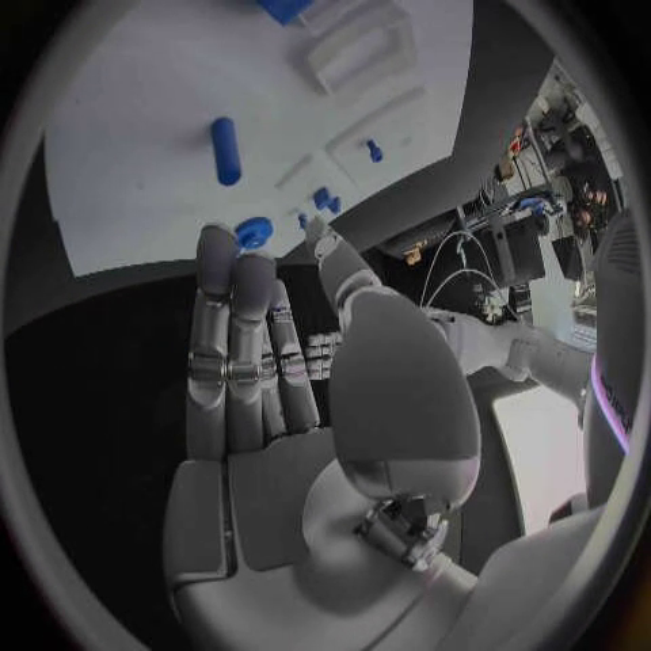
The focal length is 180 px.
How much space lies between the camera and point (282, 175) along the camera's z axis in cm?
17.2

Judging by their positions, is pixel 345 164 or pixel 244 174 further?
pixel 345 164

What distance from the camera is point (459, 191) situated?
0.356 metres

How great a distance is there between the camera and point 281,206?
0.229m

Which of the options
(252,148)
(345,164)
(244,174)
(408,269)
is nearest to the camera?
(252,148)

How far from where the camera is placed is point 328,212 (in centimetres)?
30.0

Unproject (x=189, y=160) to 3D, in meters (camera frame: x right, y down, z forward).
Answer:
(-0.099, -0.099, 0.096)

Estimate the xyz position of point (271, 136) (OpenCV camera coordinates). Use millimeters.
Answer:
(-40, -125, 119)

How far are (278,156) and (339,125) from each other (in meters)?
0.062

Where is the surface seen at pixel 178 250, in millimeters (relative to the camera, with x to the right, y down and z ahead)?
(-187, -79, 193)

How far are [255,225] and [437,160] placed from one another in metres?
0.296

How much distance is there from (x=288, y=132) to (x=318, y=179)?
0.269 ft

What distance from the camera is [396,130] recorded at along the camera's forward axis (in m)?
0.144

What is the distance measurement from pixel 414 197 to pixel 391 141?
232 mm

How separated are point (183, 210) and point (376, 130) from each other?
204 mm

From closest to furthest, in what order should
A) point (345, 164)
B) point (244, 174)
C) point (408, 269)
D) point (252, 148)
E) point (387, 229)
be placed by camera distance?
point (252, 148), point (244, 174), point (345, 164), point (387, 229), point (408, 269)

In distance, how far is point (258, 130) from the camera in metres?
0.108

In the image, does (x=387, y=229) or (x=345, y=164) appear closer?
(x=345, y=164)

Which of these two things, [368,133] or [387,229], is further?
[387,229]

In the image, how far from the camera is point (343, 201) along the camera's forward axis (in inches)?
10.81

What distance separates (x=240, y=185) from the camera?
0.510 ft

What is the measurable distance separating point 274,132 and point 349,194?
169mm

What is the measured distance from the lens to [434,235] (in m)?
1.260
